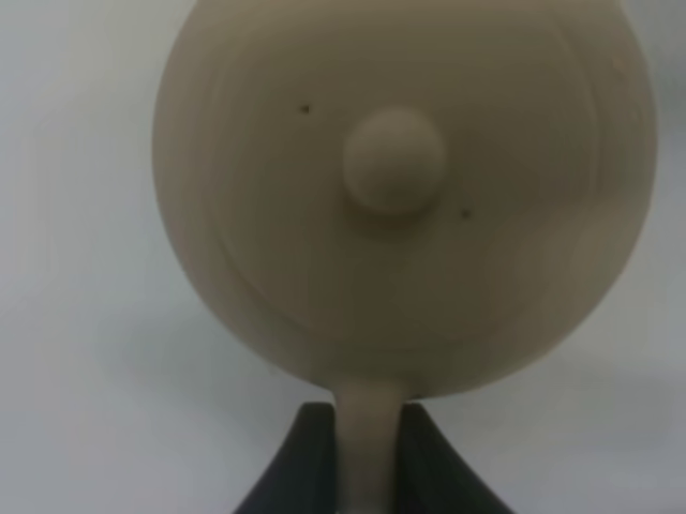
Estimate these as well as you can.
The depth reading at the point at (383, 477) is 106 mm.
